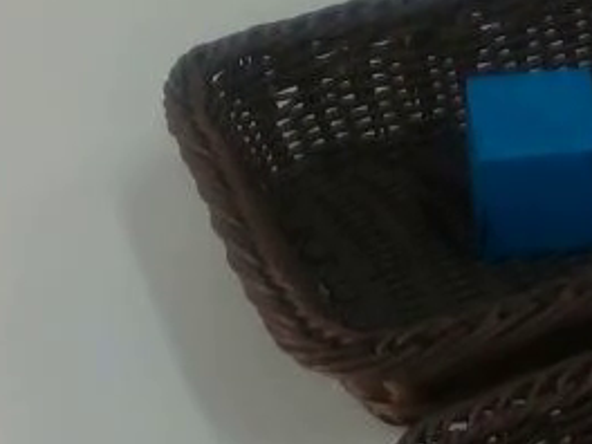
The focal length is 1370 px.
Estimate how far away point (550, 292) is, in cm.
45.7
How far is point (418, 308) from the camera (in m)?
0.527
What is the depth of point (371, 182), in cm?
57.6
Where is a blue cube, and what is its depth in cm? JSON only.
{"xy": [537, 162], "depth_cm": 50.5}
